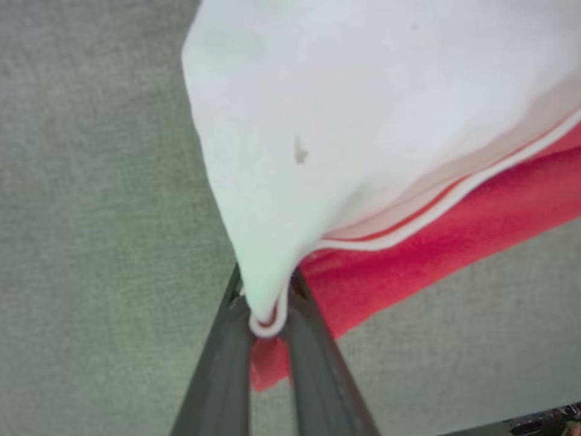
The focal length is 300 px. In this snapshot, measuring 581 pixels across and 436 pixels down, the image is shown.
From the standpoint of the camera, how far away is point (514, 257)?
130 millimetres

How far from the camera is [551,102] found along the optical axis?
107 millimetres

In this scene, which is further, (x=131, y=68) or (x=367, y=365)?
(x=367, y=365)

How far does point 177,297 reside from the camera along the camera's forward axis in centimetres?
12.5

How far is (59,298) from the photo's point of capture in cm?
12.2

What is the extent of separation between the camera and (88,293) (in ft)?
0.40

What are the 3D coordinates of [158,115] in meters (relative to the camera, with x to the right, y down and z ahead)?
(-0.048, -0.037, 0.104)

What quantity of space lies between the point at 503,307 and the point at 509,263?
0.073 ft

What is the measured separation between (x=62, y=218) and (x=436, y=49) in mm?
150

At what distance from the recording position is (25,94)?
0.10m

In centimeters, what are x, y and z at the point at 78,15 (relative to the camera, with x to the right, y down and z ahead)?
(-7.4, -7.1, 9.5)

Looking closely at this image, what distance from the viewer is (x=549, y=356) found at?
0.15 metres

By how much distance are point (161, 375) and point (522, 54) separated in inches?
7.58

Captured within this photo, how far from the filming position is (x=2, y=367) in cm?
13.1

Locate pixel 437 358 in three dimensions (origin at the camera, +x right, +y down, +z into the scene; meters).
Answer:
(0.068, 0.066, 0.145)

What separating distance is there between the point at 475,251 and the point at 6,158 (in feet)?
0.62

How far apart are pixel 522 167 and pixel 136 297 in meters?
0.16

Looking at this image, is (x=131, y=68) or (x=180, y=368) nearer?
(x=131, y=68)

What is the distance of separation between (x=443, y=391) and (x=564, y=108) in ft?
0.44

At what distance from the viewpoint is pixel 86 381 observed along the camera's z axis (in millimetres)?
135
